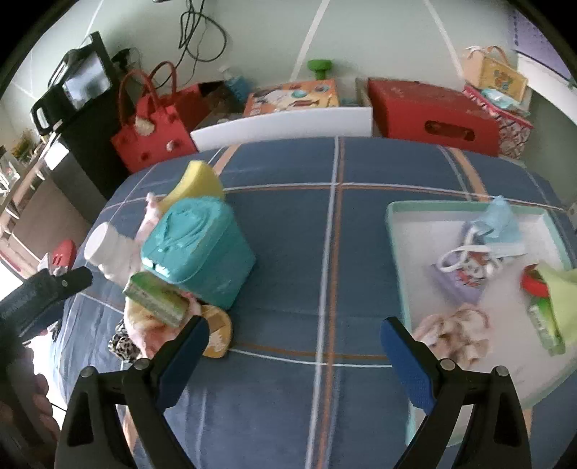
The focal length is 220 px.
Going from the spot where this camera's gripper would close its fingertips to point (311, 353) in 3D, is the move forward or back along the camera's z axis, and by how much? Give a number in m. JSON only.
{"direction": "forward", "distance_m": 0.048}

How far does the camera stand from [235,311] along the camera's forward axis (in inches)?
8.28

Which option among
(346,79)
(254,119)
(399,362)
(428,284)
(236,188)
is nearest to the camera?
(399,362)

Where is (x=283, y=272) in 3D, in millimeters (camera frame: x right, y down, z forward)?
(-8, 18, 225)

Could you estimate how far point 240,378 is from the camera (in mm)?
173

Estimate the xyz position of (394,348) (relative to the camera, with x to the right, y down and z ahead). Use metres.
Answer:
(0.046, 0.042, 0.086)

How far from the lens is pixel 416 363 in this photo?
0.219ft

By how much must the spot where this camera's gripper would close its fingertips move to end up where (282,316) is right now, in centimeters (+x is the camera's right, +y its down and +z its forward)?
(-1.0, 2.1, 7.0)

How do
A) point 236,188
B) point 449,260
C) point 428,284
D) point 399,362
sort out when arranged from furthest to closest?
1. point 236,188
2. point 428,284
3. point 449,260
4. point 399,362

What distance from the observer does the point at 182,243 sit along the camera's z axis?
0.520ft

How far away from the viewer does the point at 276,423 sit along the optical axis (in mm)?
147

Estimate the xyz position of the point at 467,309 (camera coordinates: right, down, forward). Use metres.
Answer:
(0.143, 0.044, 0.135)

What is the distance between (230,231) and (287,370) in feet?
0.416

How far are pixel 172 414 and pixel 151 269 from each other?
0.484 ft

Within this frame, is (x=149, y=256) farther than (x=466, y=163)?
No

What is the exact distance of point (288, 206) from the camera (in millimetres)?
273

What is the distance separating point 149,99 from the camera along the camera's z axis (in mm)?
380

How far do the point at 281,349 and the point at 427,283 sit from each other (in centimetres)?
15.1

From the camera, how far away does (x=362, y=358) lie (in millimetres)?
166

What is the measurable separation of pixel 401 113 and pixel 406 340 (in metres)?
0.481

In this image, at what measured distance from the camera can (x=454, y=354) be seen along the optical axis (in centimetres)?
12.2

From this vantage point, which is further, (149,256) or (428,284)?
(428,284)

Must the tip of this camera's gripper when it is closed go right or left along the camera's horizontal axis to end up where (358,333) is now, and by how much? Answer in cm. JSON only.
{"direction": "right", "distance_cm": 5.7}

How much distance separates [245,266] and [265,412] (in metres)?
0.140

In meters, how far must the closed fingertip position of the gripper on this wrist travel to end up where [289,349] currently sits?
0.070

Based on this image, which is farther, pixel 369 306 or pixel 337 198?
pixel 337 198

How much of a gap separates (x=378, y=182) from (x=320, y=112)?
0.207m
